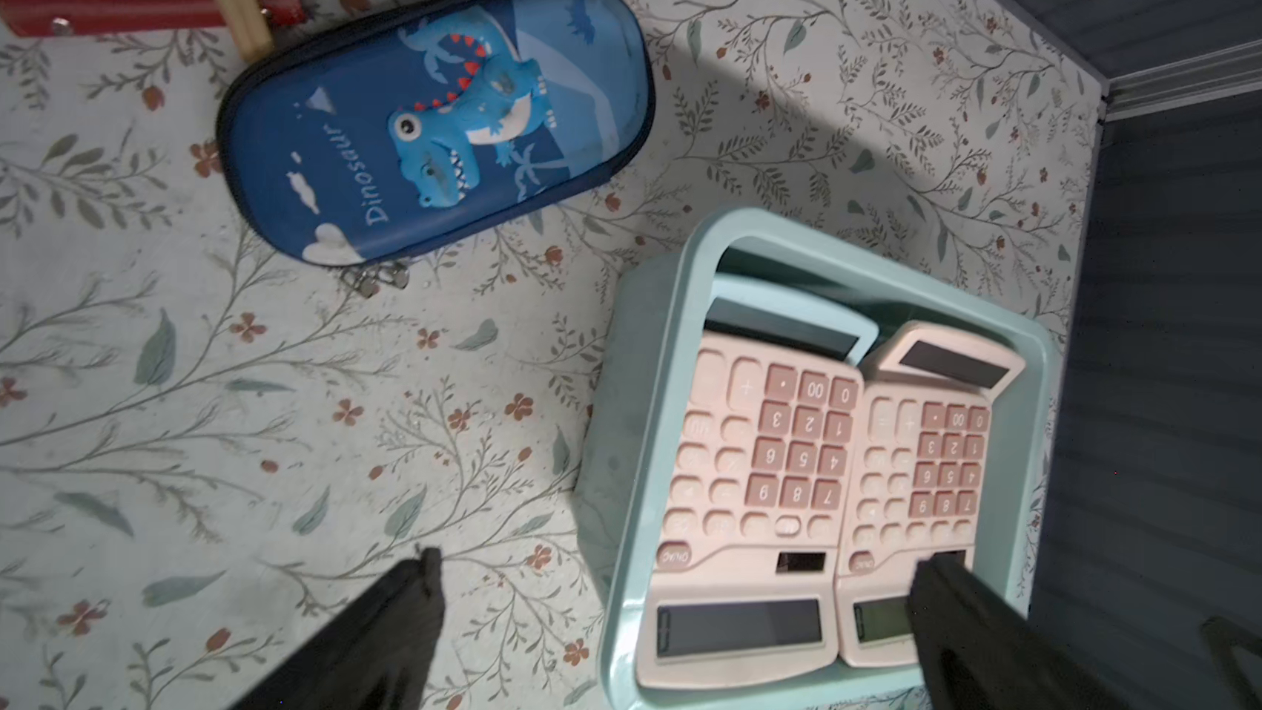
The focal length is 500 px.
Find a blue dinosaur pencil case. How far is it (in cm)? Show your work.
Position in the image: (459, 110)
Edge pixels: (232, 194), (643, 44)
Size in the image = √((643 − 232)² + (194 − 44)²) = 438 px
Real size ≈ 22.2 cm
Distance from the camera = focal length × real size ÷ size in the image = 500 × 22.2 ÷ 438 = 25.3 cm
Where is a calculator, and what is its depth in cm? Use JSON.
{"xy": [939, 372], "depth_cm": 30.9}
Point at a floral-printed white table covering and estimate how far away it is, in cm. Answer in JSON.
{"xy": [232, 432], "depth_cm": 25.4}
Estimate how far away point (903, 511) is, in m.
0.293
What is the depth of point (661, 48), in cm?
34.9
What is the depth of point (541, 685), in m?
0.335
